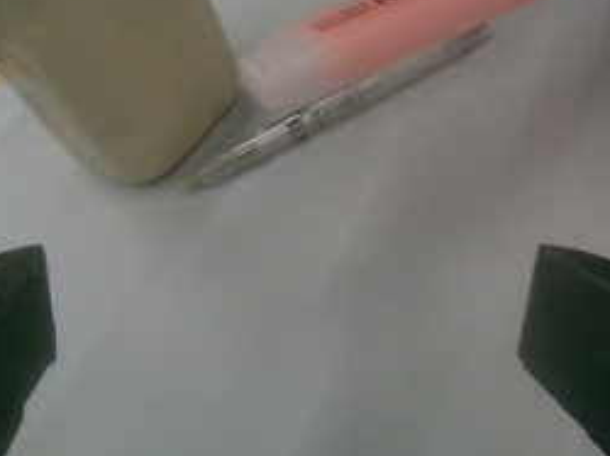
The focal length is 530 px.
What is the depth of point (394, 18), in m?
0.14
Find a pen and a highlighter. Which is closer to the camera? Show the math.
Pen: at (320, 115), depth ≈ 22.4 cm
Highlighter: at (315, 57), depth ≈ 13.4 cm
Comparison: 13.4 < 22.4
Answer: highlighter
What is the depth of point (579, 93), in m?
0.19
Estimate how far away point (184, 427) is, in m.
0.17
